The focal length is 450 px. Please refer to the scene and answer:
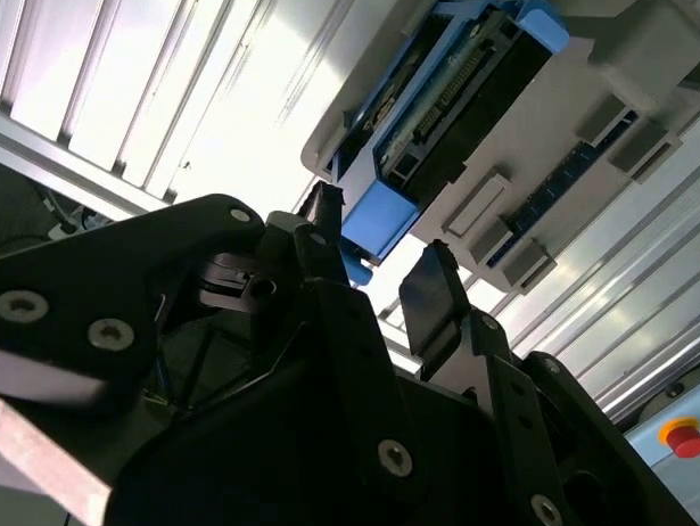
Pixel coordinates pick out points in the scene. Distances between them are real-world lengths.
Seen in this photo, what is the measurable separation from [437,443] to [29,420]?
0.06m

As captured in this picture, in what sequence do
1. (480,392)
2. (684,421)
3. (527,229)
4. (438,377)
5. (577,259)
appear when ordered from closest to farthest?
1. (480,392)
2. (438,377)
3. (527,229)
4. (577,259)
5. (684,421)

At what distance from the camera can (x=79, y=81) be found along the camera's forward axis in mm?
298

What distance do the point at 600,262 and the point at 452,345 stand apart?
311 millimetres

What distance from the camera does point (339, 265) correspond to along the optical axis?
0.11m

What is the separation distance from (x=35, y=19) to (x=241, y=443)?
333mm

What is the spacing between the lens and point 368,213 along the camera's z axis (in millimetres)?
173

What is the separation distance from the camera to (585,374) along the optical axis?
0.43 meters

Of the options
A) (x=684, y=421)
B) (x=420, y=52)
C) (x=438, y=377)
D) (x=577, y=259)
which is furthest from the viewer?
(x=684, y=421)

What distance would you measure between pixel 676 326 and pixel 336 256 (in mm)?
428

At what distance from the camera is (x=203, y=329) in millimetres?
1400

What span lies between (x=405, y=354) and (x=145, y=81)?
304 mm

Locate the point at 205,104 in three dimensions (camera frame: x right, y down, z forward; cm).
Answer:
(-9.8, -10.8, 30.7)

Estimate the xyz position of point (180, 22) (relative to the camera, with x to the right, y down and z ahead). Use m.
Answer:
(-0.107, -0.151, 0.281)

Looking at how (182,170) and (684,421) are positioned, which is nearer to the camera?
(182,170)

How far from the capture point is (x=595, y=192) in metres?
0.33

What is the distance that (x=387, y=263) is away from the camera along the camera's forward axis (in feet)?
1.22

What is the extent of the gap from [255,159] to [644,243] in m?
0.32

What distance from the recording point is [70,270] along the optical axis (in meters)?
0.07

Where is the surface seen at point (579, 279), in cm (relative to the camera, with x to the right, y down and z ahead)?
(19.5, 1.4, 38.1)

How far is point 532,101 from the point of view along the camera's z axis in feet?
0.98

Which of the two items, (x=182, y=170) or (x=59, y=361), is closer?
(x=59, y=361)

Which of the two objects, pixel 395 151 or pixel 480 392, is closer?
pixel 480 392
